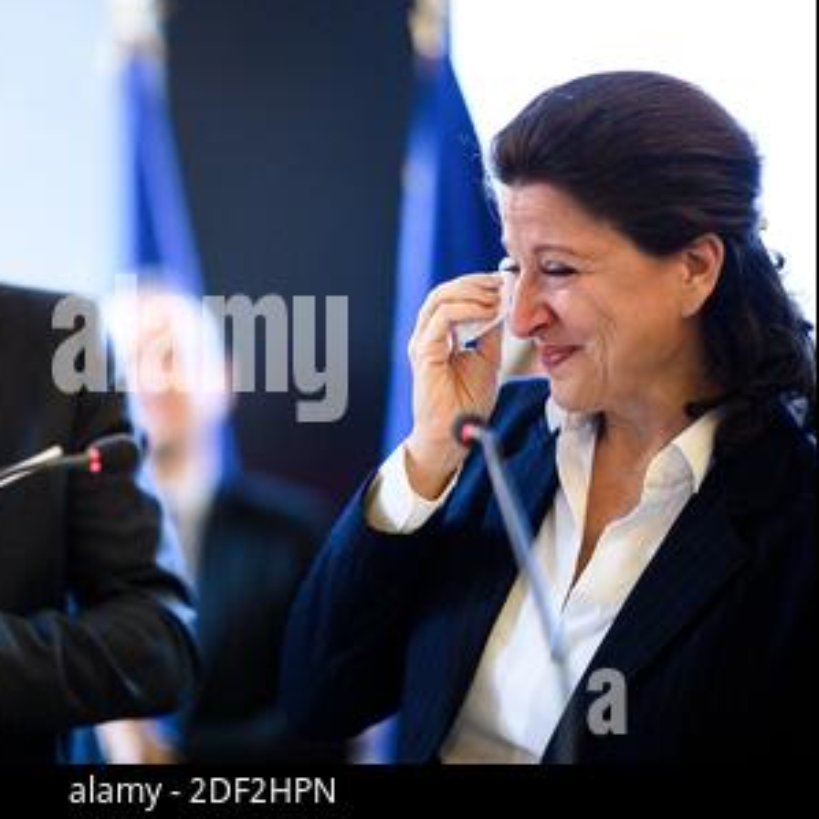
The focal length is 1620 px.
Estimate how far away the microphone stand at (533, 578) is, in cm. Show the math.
Endpoints: (467, 415), (575, 761)
True size ~ 34.0 cm
Size in the image = sqrt((575 - 467)**2 + (761 - 415)**2) = 362 px
Distance = focal length * true size / size in the image = 1620 * 34.0 / 362 = 152.2 cm
